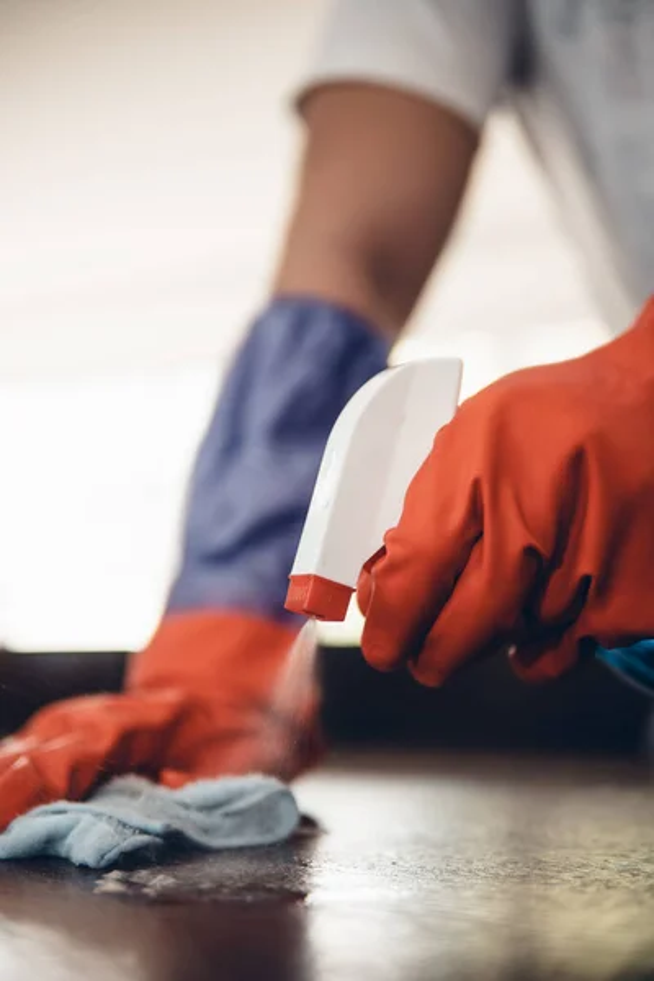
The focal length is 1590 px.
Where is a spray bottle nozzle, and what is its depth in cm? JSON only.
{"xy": [368, 479], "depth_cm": 56.5}
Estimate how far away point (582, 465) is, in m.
0.578
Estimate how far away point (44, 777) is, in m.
0.632
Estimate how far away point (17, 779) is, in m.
0.622
